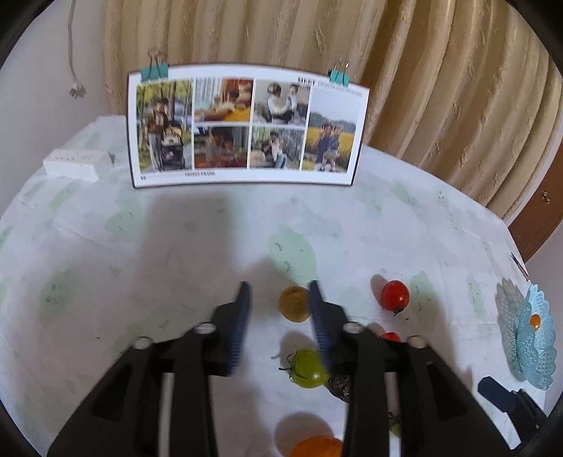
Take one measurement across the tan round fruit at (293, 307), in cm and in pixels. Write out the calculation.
True size ≈ 2.8 cm
Edge pixels: (292, 285), (295, 322)
Apparent size = √((295 - 292)² + (322 - 285)²) = 37 px
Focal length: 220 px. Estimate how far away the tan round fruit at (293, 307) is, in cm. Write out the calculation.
Distance from the camera = focal length × true size / apparent size = 220 × 2.8 / 37 = 16.6 cm
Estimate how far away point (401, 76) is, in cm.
48.0
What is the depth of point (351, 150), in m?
0.263
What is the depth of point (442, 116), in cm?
49.4
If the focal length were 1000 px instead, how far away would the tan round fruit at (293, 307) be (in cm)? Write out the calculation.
Distance from the camera = focal length × true size / apparent size = 1000 × 2.8 / 37 = 75.7 cm
